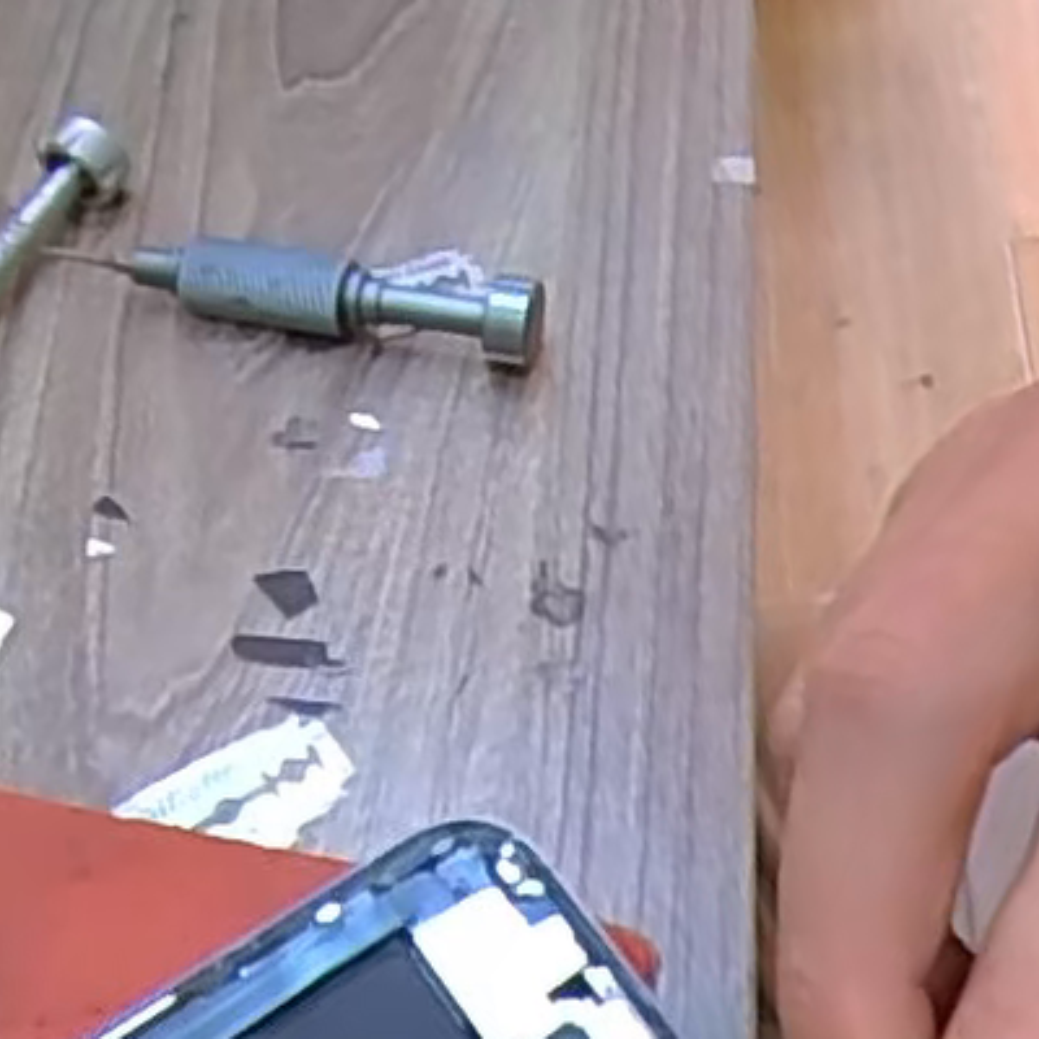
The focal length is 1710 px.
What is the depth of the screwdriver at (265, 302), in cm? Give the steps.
Edges: (49, 255), (544, 317)
Physical span across the line of sight: about 10.1 cm
Apparent span = sqrt((544 - 49)^2 + (317 - 255)^2) = 499 px
Distance = focal length * physical span / apparent span = 1710 * 10.1 / 499 = 34.6 cm
